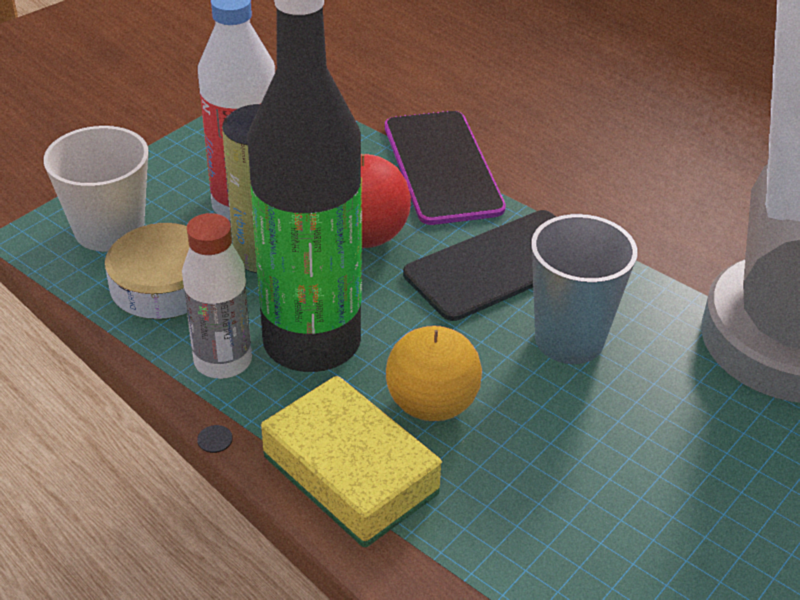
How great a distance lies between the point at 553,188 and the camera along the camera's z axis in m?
1.081

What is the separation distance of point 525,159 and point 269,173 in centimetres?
38.4

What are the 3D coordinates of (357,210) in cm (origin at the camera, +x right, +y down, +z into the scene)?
(-2.9, -6.2, 83.2)

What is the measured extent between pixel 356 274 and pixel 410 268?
120mm

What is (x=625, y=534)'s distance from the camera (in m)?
0.798

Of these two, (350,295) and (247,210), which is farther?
(247,210)

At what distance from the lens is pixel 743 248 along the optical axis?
1.024 m

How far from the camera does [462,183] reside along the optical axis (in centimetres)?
106.9

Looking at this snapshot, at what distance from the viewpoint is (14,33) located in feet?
4.139

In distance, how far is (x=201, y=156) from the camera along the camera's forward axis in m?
1.105

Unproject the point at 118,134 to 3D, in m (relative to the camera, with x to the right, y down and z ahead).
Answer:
(-0.233, -0.137, 1.002)

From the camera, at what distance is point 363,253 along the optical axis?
1007mm

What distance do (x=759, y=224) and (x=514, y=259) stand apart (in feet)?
0.693

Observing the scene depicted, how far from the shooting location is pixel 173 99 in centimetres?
117.5

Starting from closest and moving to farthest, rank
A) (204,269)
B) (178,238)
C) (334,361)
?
(204,269) < (334,361) < (178,238)

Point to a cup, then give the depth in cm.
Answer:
(103,201), 95.7 cm

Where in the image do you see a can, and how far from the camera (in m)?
(149, 271), 0.931 m

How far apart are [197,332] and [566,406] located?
0.273 metres

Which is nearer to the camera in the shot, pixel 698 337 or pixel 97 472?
pixel 698 337
